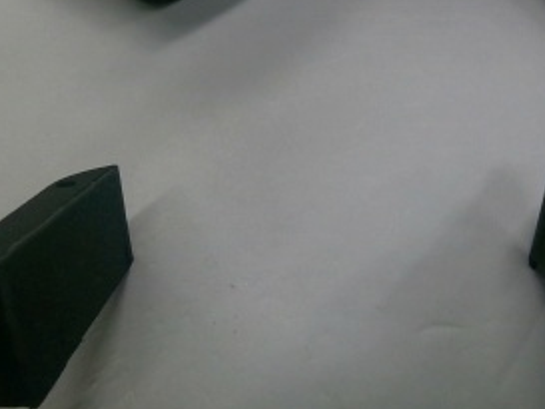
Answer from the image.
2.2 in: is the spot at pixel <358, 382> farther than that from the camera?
yes
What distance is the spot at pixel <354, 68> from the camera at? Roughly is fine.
12 cm
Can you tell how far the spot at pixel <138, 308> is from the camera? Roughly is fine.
9 cm
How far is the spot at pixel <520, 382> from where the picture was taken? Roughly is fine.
8 cm
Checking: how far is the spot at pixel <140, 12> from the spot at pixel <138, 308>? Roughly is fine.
9 cm
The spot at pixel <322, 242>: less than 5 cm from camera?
no
